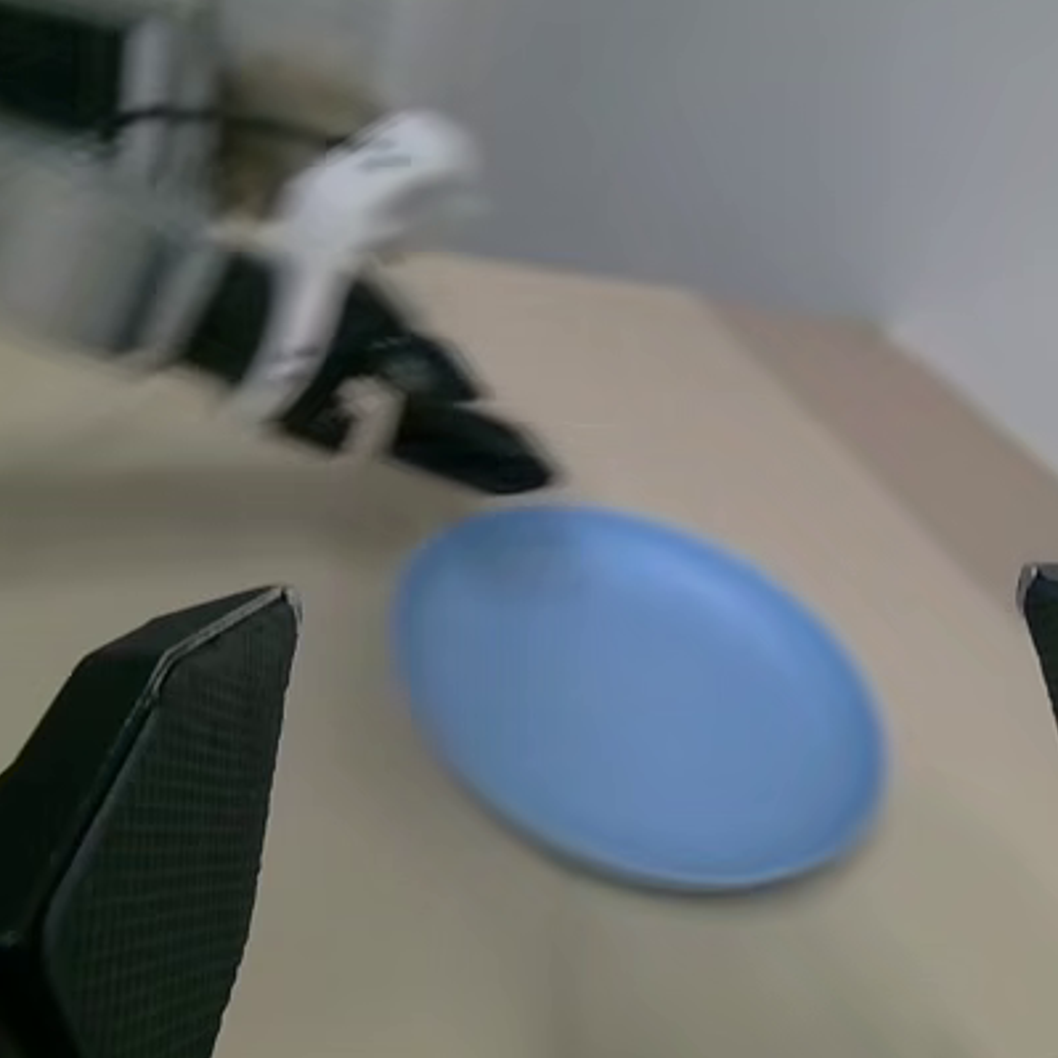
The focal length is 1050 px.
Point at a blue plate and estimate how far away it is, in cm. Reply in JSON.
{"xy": [637, 627], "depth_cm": 43.4}
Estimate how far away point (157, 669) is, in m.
0.073
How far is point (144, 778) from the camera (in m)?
0.067
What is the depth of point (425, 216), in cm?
36.4
